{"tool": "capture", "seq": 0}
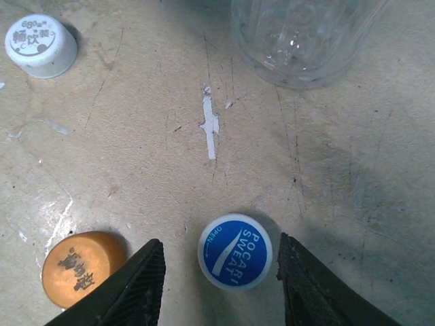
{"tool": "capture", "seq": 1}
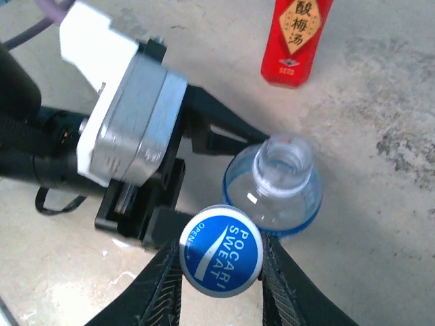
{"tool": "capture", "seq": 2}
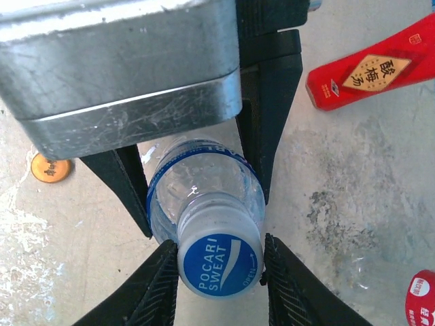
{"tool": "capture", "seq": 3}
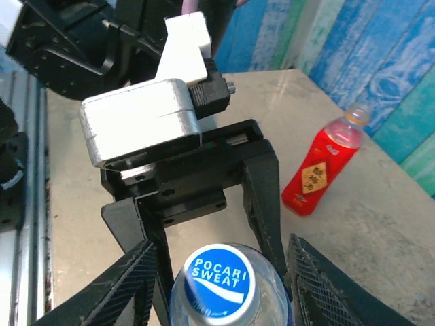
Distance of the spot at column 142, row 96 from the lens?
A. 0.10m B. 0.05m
A. 0.10m
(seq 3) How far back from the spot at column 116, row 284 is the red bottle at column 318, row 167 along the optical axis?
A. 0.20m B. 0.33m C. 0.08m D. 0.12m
B. 0.33m
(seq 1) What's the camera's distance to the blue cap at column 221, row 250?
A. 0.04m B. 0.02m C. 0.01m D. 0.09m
D. 0.09m
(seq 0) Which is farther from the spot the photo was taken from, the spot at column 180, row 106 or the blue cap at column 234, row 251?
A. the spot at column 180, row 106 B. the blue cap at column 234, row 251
A. the spot at column 180, row 106
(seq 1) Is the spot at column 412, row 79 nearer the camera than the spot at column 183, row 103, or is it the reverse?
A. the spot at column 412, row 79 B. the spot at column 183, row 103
B. the spot at column 183, row 103
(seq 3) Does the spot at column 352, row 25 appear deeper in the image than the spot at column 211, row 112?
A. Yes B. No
A. Yes
